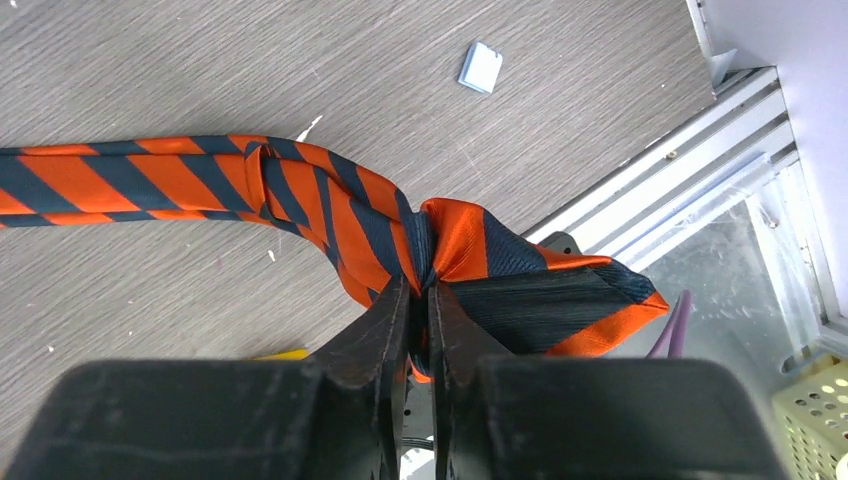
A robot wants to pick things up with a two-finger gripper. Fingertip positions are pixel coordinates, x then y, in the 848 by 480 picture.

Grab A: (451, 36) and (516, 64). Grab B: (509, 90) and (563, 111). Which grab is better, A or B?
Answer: A

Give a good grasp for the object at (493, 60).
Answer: [[448, 56], [506, 81]]

